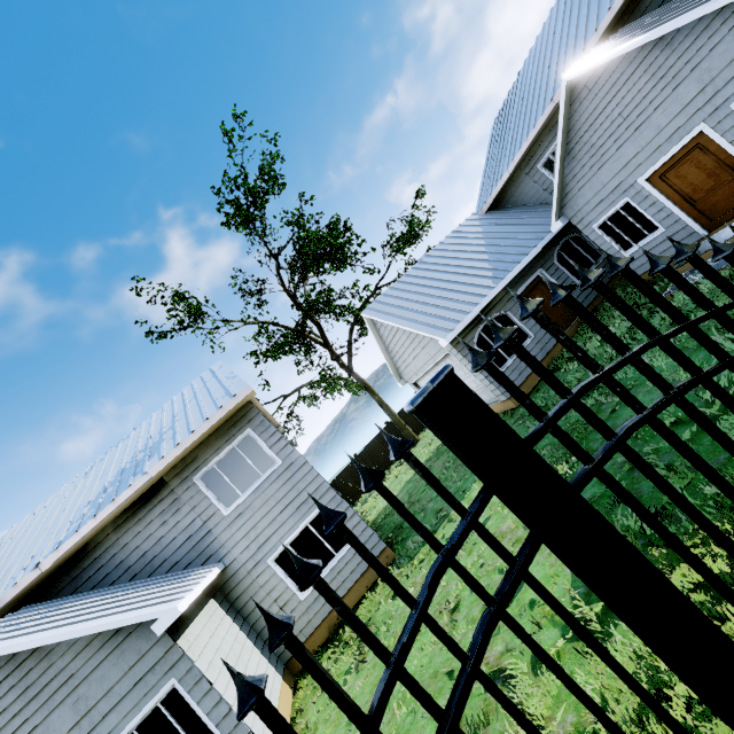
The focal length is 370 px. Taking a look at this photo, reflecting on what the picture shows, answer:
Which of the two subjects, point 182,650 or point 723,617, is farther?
point 182,650

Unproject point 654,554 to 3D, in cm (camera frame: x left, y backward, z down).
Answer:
(-339, -434, 222)

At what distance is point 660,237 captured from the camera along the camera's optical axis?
10320mm

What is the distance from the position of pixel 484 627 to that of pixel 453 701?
273mm

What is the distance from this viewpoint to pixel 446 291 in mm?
13930

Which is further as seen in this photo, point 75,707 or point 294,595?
point 294,595

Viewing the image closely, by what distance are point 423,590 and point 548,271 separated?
14.8 meters

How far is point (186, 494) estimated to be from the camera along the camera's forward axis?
996 cm

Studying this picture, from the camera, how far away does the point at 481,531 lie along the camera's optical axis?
5.04 ft

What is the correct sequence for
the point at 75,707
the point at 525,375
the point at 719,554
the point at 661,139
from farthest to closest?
the point at 525,375, the point at 661,139, the point at 75,707, the point at 719,554

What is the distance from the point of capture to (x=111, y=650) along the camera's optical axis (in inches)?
255

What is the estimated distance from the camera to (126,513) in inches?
380

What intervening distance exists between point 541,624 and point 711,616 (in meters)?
1.83

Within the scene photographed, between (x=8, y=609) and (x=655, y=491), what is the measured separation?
1359 centimetres

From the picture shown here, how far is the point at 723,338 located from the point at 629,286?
7280mm

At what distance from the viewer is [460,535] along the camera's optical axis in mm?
1513

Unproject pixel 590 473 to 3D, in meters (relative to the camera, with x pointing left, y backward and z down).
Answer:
(-1.00, -1.64, 0.47)

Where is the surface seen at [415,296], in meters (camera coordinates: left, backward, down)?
(-1.95, -14.67, -2.82)

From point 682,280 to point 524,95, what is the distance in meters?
17.9

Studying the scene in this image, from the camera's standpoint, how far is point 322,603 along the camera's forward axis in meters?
9.70

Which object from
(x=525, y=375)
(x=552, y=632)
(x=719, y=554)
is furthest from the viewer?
(x=525, y=375)

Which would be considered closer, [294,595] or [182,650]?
[182,650]

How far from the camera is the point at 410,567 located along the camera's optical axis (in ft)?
29.8
